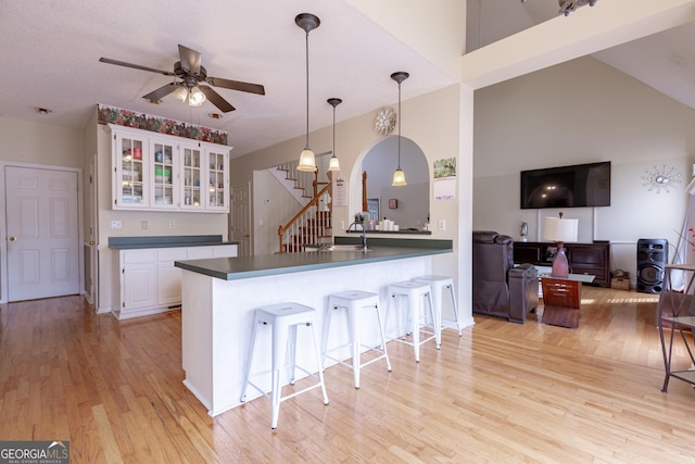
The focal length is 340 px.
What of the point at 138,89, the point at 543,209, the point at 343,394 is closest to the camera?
the point at 343,394

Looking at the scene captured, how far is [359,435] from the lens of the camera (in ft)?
6.10

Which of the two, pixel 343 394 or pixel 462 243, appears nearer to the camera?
pixel 343 394

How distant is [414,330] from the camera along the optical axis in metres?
2.84

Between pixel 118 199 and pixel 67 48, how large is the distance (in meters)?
1.82

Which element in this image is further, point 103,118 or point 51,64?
point 103,118

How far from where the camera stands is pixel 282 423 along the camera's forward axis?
1.97m

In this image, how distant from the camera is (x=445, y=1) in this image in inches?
137

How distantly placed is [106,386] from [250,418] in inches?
46.7

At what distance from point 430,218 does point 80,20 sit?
3548mm

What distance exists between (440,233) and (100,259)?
4.26 m

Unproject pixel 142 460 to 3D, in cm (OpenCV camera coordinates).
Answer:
(-101, 112, 166)

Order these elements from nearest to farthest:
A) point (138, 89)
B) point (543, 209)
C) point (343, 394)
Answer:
point (343, 394) < point (138, 89) < point (543, 209)

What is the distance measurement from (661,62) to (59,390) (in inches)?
280

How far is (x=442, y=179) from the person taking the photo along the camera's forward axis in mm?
3766

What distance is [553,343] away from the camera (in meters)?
3.25

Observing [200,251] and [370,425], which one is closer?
[370,425]

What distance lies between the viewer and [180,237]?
16.3ft

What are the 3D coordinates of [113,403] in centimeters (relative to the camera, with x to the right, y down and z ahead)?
(-151, 110, 216)

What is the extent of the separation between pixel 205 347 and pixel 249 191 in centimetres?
512

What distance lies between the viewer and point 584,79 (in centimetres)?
629

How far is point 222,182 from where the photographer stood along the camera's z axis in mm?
5121

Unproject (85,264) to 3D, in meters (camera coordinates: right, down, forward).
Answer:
(-4.07, 0.50, 5.21)
